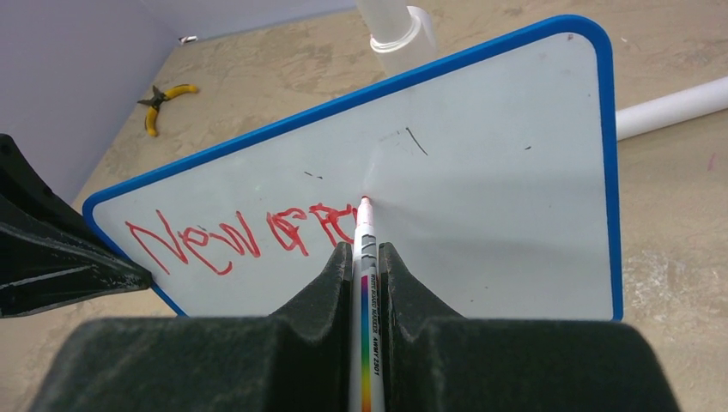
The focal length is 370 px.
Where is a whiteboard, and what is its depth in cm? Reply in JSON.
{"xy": [474, 142], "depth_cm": 18.1}
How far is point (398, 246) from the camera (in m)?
0.223
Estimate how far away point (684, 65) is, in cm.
34.2
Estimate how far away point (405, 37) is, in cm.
22.0
